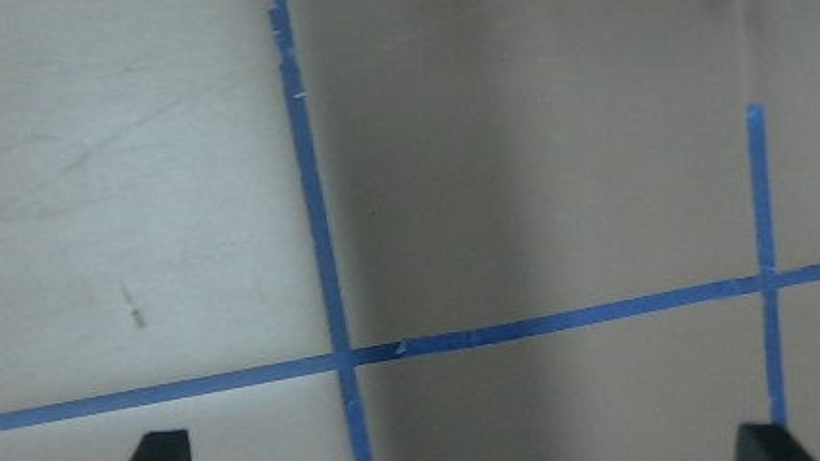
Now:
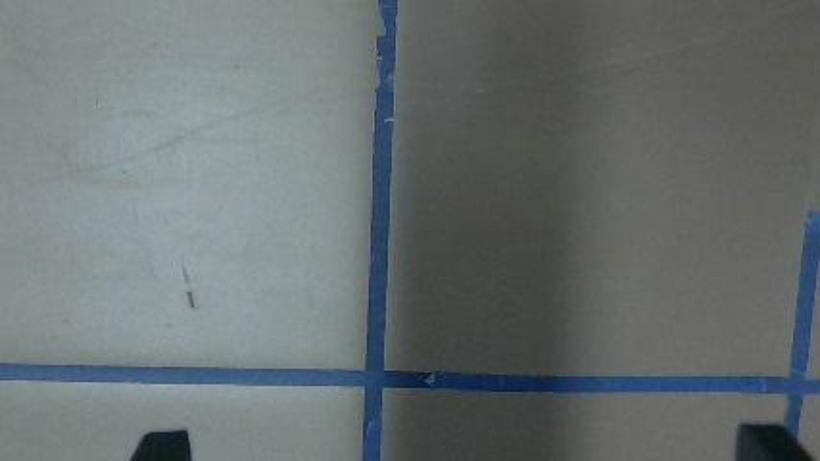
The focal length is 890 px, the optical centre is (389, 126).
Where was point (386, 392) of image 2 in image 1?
[359, 371]
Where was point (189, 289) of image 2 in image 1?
[133, 308]
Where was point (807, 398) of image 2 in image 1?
[782, 291]
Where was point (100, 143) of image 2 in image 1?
[5, 178]
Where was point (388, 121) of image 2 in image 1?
[300, 97]
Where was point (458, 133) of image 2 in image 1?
[374, 94]
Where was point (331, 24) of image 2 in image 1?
[218, 7]
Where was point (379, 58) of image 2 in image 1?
[276, 33]
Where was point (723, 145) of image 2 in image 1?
[647, 52]
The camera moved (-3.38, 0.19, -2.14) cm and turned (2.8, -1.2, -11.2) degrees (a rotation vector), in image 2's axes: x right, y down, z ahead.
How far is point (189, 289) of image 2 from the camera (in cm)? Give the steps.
Match in image 1: (133, 308)
Lens distortion: small
Without the rotation = (133, 308) rotated by (-2.8, 1.2, 11.2) degrees = (116, 300)
Disparity in x = 116 - 189 = -73 px
Pixels from centre = 116 - 389 = -273 px
Depth = (focal length * move right - pixels from centre * move ahead) / disparity = (890 * (-3.38) - (-273) * (-2.14)) / (-73) = (-3008.2 - 584.22) / (-73) = -3592.42 / (-73) = 49.2 cm
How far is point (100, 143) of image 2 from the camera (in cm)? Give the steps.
Match in image 1: (5, 178)
Lens distortion: small
Without the rotation = (5, 178) rotated by (-2.8, 1.2, 11.2) degrees = (19, 147)
Disparity in x = 19 - 100 = -81 px
Pixels from centre = 19 - 389 = -370 px
Depth = (focal length * move right - pixels from centre * move ahead) / disparity = (890 * (-3.38) - (-370) * (-2.14)) / (-81) = (-3008.2 - 791.8) / (-81) = -3800 / (-81) = 46.9 cm
